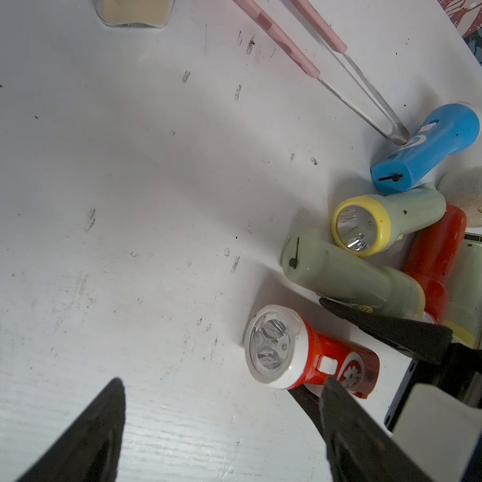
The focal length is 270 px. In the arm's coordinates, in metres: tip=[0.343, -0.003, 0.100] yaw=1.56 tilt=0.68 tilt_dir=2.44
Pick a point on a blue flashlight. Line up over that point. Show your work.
Blue flashlight: at (429, 154)
Spot straight below the gripper: (158, 325)
Offset right in the image ≈ 0.229 m
Offset up in the image ≈ 0.123 m
Image right, in the arm's axes = (cos(yaw), sin(yaw)) = (cos(1.56), sin(1.56)) = (0.011, 1.000)
Image up, in the arm's axes = (-sin(yaw), cos(yaw)) = (-1.000, 0.011)
Move = offset right · image right + offset up · image up = 0.229 · (0.011, 1.000) + 0.123 · (-1.000, 0.011) = (-0.120, 0.230) m
New position = tip + move = (0.343, -0.003) + (-0.120, 0.230) = (0.223, 0.227) m
Distance to move = √((-0.120)² + 0.230²) = 0.259 m
Lined up before moving (within 0.02 m)? 0.259 ≥ 0.02, so no
